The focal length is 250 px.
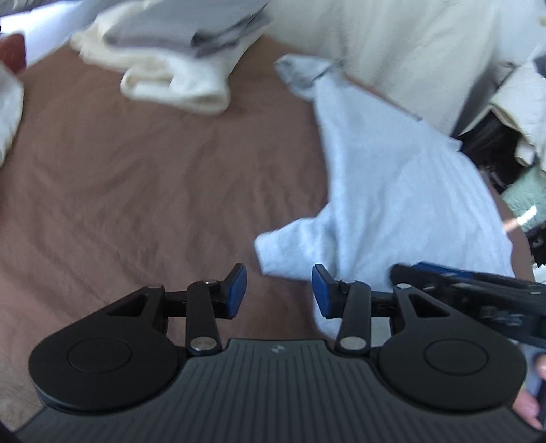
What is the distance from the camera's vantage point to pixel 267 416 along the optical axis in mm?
40

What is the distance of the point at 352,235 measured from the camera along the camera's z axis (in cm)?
26.6

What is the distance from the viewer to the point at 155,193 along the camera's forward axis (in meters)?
0.223

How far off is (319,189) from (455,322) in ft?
0.791

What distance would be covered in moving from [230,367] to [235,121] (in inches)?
11.73

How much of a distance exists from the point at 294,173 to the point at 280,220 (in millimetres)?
67

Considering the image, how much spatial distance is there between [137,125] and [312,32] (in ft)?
2.038

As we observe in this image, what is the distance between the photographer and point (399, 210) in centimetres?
32.4

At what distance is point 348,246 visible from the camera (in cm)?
25.7

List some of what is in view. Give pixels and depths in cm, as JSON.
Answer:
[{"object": "brown bedspread", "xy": [137, 177], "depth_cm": 22.4}, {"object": "pale blue T-shirt", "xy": [392, 191], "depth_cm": 33.6}]

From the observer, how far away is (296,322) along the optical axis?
22.1 cm

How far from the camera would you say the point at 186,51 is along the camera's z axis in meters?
0.252

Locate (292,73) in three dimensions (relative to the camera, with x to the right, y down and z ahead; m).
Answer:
(0.028, -0.250, 0.386)

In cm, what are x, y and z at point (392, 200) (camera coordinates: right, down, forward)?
(16.1, -2.7, 32.8)

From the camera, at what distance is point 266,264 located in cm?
22.9

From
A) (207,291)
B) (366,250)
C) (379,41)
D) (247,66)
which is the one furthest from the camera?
(379,41)

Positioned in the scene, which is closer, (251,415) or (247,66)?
(251,415)

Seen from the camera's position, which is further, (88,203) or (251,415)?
(88,203)
